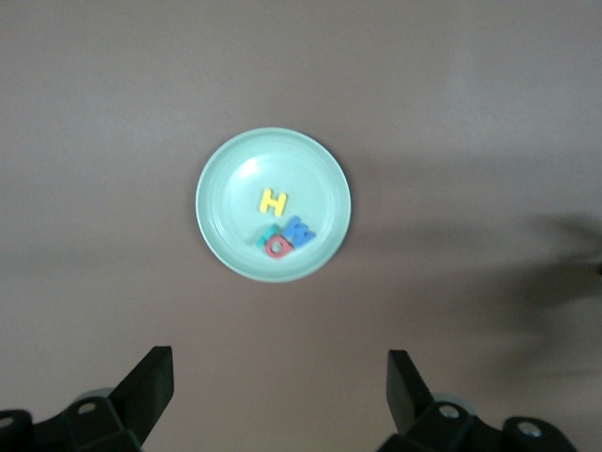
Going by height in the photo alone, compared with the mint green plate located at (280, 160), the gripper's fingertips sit lower.
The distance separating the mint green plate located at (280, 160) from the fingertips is 35 cm.
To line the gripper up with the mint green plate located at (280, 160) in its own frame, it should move 2 cm to the left and 13 cm up.
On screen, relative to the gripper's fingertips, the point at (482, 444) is lower.
